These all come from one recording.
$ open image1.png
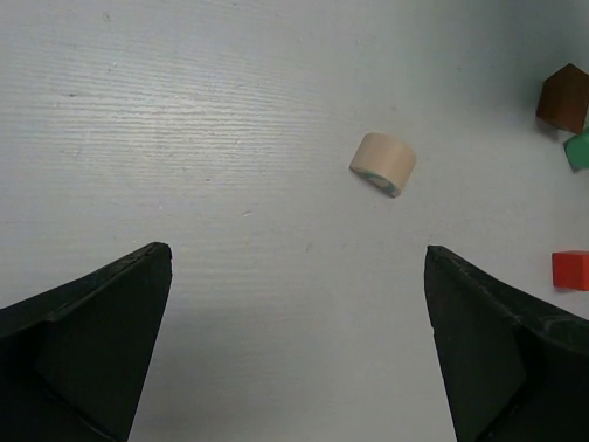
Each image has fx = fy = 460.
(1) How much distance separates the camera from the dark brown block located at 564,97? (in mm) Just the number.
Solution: 362
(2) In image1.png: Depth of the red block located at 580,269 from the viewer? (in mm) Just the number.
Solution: 363
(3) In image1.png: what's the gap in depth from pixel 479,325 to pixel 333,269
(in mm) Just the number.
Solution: 223
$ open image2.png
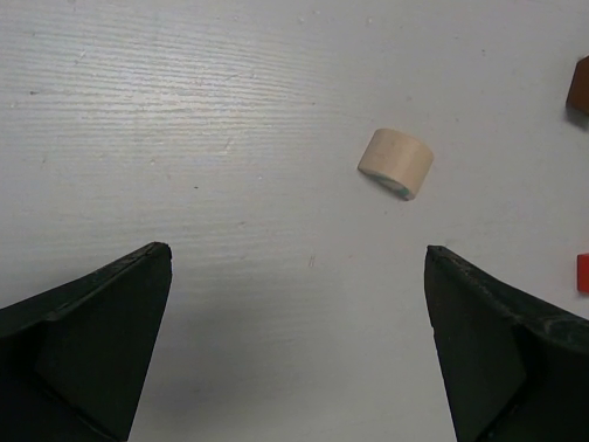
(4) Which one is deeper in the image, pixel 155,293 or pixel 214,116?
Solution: pixel 214,116
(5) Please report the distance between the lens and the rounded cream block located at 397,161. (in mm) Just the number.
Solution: 273
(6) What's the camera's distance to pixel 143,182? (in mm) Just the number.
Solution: 246
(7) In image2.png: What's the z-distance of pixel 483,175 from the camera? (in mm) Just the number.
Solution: 317
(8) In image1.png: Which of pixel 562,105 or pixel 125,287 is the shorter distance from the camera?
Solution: pixel 125,287
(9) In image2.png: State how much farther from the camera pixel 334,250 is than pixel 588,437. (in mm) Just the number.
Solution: 222
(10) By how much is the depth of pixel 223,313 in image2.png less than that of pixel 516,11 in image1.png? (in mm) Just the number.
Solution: 108
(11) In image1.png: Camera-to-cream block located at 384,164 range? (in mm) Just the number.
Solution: 311
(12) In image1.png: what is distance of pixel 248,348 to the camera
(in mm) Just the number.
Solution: 302
